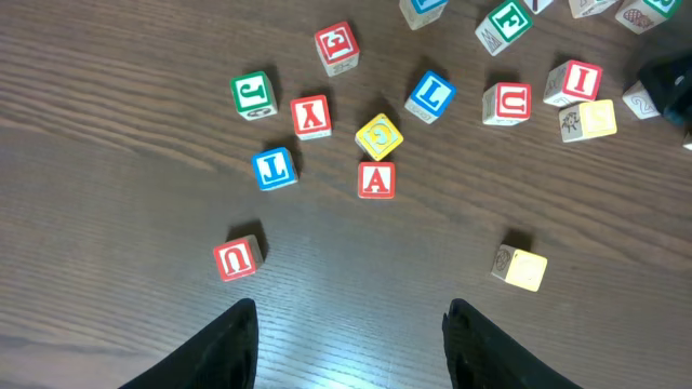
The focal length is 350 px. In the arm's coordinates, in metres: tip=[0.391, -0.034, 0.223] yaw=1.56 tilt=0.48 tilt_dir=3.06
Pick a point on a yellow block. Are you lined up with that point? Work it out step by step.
Yellow block: at (378, 136)
Spot straight below the gripper: (337, 236)
Gap right in the image ~ 0.034 m
Gap up in the image ~ 0.087 m
Image right, in the arm's axes = (cos(yaw), sin(yaw)) = (cos(1.56), sin(1.56)) = (0.011, 1.000)
Image up, in the arm's axes = (-sin(yaw), cos(yaw)) = (-1.000, 0.011)
Move = gap right * image right + gap up * image up = 0.034 * (0.011, 1.000) + 0.087 * (-1.000, 0.011) = (-0.087, 0.035) m
Goal = tip + move = (0.391, -0.034) + (-0.087, 0.035) = (0.304, 0.001) m
Distance to move = sqrt((-0.087)**2 + 0.035**2) = 0.094 m
Lined up (within 0.02 m)? 0.094 >= 0.02, so no
